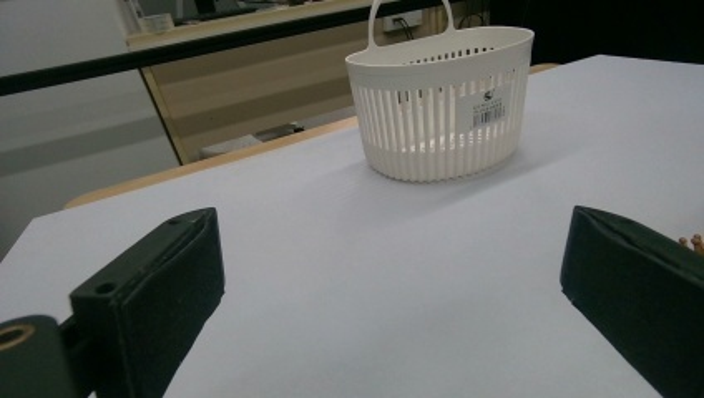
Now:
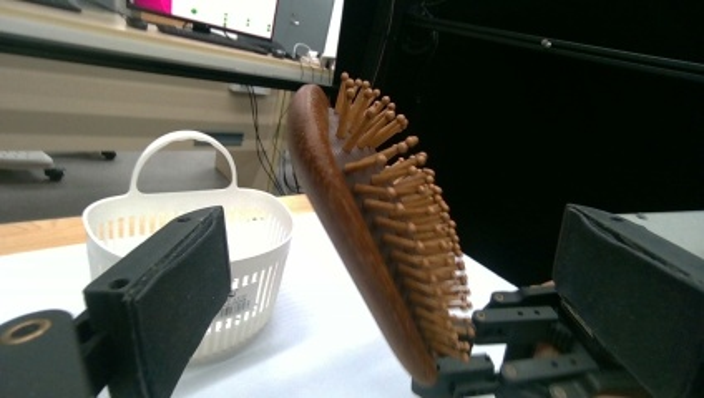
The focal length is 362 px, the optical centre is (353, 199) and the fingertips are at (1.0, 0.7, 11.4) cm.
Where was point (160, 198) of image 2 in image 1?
[392, 48]
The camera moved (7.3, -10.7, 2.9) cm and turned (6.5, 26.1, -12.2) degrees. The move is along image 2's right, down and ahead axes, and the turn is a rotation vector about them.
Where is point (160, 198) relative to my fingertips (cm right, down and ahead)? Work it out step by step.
Same point in image 1: (392, 48)
Lens distortion: small
Without the rotation = (392, 48) rotated by (-6.5, -26.1, 12.2) degrees = (252, 84)
Parallax in y = 84 − 198 = -114 px
Pixels from centre = 84 − 199 = -115 px
Depth = (focal length × move down − pixels from centre × move ahead) ÷ parallax = (362 × (-10.7) − (-115) × 2.9) ÷ (-114) = (-3873.4 − (-333.5)) ÷ (-114) = -3539.9 ÷ (-114) = 31.1 cm
Right of the camera = (x − centre x) × depth ÷ focal length = (160 − 353) × 31.1 ÷ 362 = -16.6 cm
Down from the camera = (y − centre y) × depth ÷ focal length = (198 − 199) × 31.1 ÷ 362 = -0.1 cm
Offset = (right, down, depth) − fingertips = (-16.6, -0.1, 31.1) − (1.0, 0.7, 11.4) = (-17.6, -0.8, 19.7) cm
Would closing now pinch that exact spot? no
